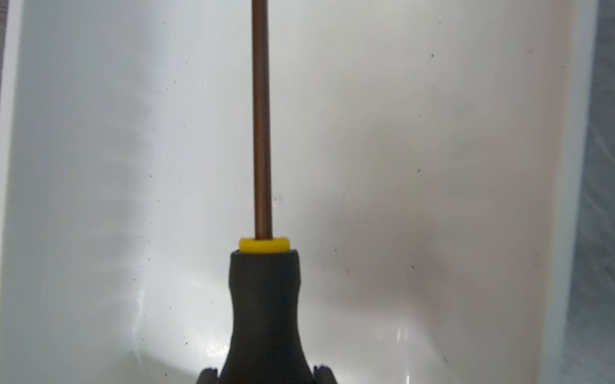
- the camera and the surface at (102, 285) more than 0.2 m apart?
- no
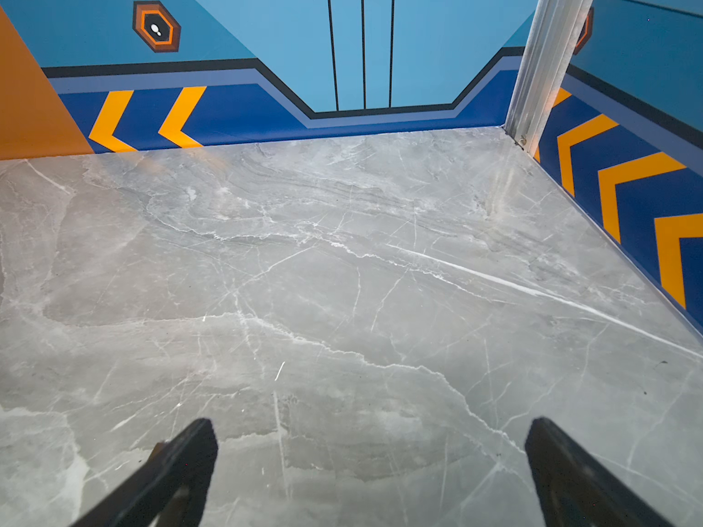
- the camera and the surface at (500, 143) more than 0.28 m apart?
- yes
